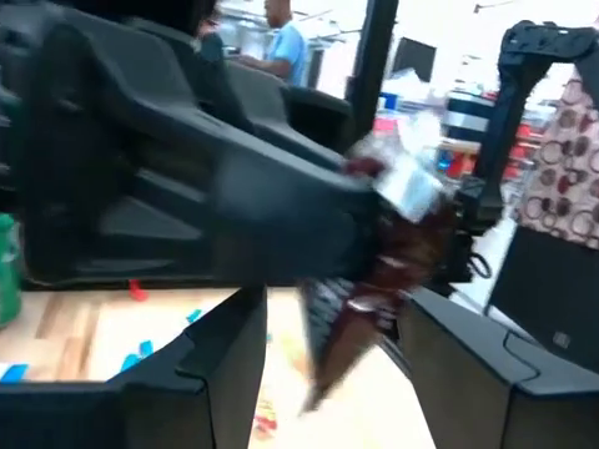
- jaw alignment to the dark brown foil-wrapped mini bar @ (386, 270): right by 0.6cm / up by 2.4cm
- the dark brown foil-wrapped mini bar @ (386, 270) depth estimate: 7.1cm
